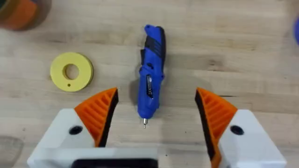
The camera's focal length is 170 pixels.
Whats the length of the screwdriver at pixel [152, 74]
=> About 20.0 cm, I think.
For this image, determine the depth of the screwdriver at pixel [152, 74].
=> Depth: 36.2 cm.
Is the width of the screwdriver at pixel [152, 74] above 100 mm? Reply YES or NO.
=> NO.
